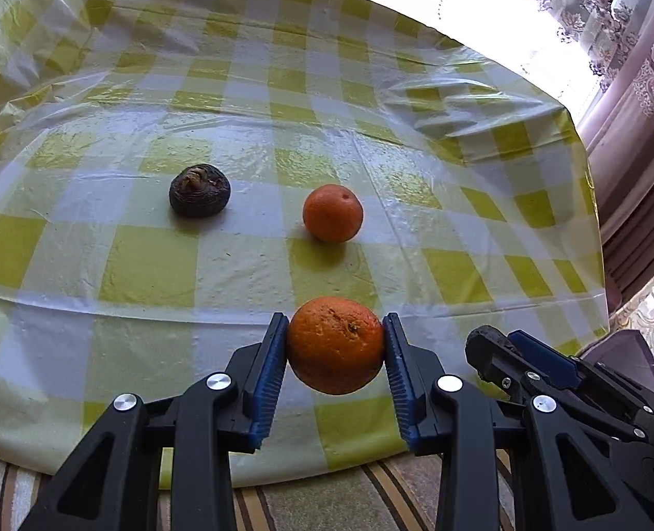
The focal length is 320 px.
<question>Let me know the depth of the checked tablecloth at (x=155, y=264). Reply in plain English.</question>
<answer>I'd say 16.7 centimeters.</answer>
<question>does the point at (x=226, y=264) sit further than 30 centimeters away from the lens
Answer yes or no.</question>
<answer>No.</answer>
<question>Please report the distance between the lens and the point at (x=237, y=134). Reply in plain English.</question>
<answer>Its depth is about 27.6 centimeters.</answer>
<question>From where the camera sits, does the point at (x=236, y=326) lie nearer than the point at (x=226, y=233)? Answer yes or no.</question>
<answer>Yes.</answer>
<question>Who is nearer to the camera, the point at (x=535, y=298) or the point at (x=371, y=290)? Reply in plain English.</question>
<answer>Pretty sure it's the point at (x=371, y=290).</answer>
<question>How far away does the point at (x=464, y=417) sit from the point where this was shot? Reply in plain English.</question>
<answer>Depth: 6.4 centimeters.</answer>
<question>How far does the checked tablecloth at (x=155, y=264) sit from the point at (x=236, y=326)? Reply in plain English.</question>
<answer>It comes to 6.1 centimeters.</answer>
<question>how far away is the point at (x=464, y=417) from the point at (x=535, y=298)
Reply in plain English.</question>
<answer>Somewhere around 27.3 centimeters.</answer>
